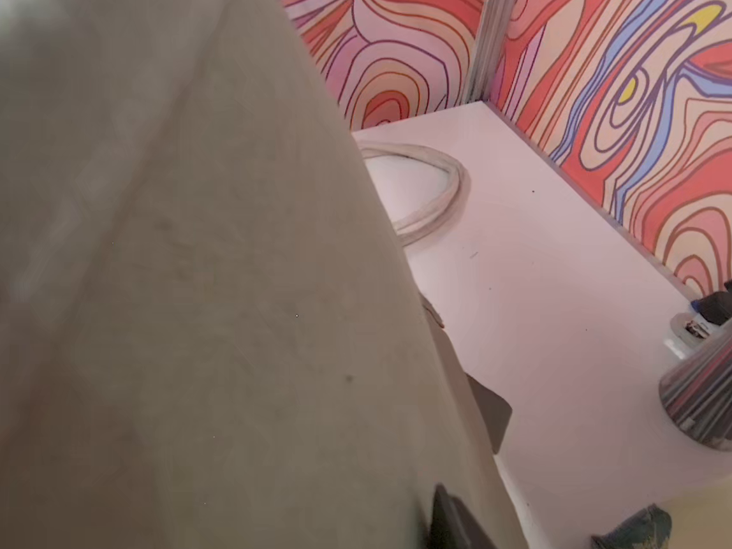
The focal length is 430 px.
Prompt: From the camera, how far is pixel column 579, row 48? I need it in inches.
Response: 25.6

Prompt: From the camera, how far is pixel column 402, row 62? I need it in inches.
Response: 29.8

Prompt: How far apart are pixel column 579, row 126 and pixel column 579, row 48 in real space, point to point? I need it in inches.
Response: 4.0

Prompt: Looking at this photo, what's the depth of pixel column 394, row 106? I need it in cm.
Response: 80.7

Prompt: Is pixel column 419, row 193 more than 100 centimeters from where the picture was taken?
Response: No

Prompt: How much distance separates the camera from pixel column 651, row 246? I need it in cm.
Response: 62.1

